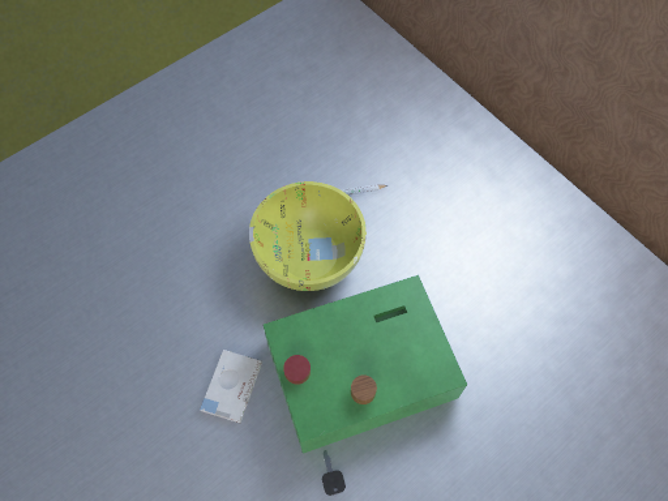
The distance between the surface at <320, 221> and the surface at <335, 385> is 23 cm.
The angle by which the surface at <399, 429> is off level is 0°.
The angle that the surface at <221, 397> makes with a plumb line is 90°.
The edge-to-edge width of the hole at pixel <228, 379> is 2 cm.
